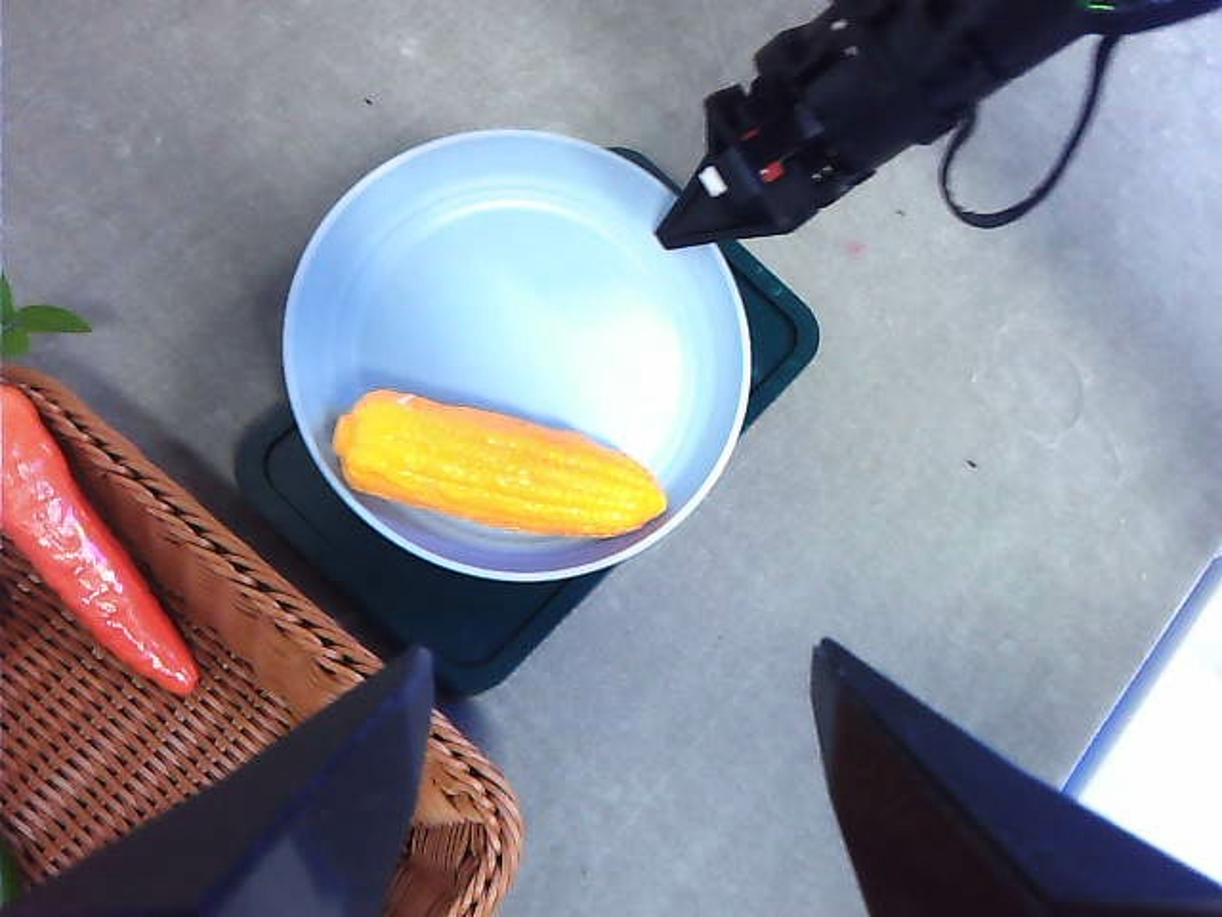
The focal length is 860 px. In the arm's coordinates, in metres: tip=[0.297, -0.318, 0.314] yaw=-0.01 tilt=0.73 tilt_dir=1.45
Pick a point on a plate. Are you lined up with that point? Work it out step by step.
Plate: pixel (556, 230)
Spot straight below the gripper: (568, 752)
Gap right in the picture ≈ -0.010 m
Gap up in the picture ≈ 0.250 m
Picture right, in the arm's axes = (cos(yaw), sin(yaw)) = (cos(-0.01), sin(-0.01)) = (1.000, -0.010)
Picture up, in the arm's axes = (-sin(yaw), cos(yaw)) = (0.010, 1.000)
Move = gap right × picture right + gap up × picture up = -0.010 × (1.000, -0.010) + 0.250 × (0.010, 1.000) = (-0.007, 0.250) m
Target = tip + move = (0.297, -0.318) + (-0.007, 0.250) = (0.290, -0.068) m
Distance to move = √((-0.007)² + 0.250²) = 0.250 m
Lined up (within 0.02 m)? 0.250 ≥ 0.02, so no
